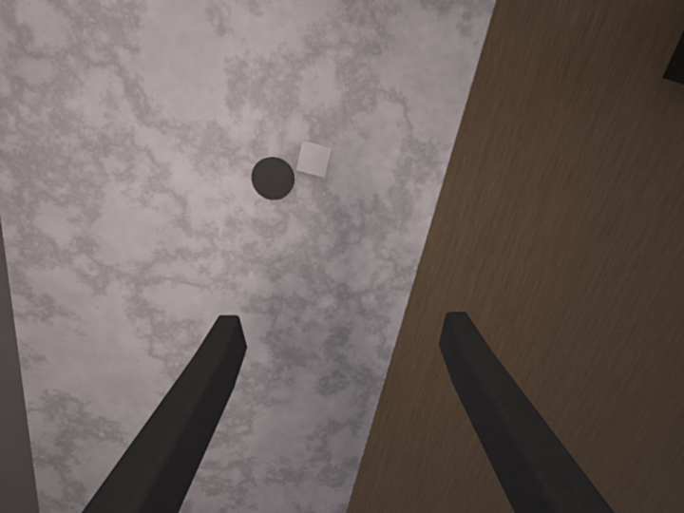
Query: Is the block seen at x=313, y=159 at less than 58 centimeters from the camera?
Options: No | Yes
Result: Yes
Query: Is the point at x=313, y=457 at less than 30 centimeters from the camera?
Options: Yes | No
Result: No
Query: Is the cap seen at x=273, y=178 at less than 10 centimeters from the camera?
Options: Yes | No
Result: No
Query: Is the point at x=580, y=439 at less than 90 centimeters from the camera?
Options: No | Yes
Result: No
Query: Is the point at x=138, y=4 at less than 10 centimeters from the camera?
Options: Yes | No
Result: No
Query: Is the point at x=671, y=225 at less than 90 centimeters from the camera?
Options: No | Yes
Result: No
